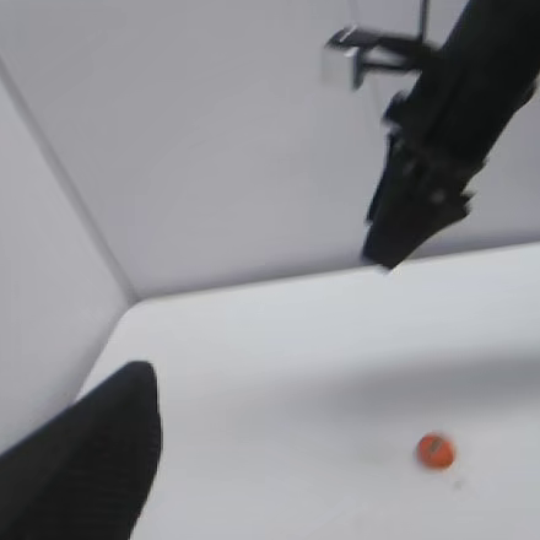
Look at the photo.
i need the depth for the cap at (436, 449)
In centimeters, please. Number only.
48.9
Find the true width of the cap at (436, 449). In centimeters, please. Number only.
3.2
